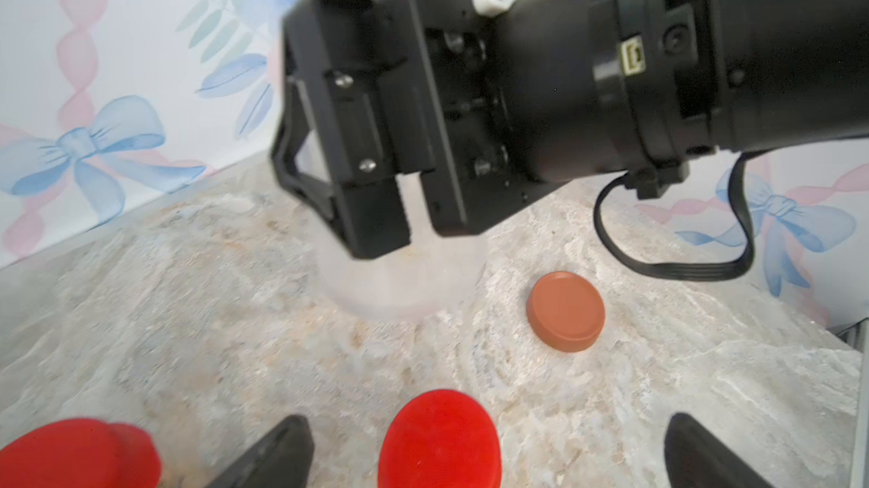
Question: What's the minimum gripper opening that fits around the brown lid?
(A) 0.120 m
(B) 0.078 m
(C) 0.051 m
Answer: B

Question: How far does the camera sit from the brown lid?
(A) 0.388 m
(B) 0.785 m
(C) 1.587 m
Answer: A

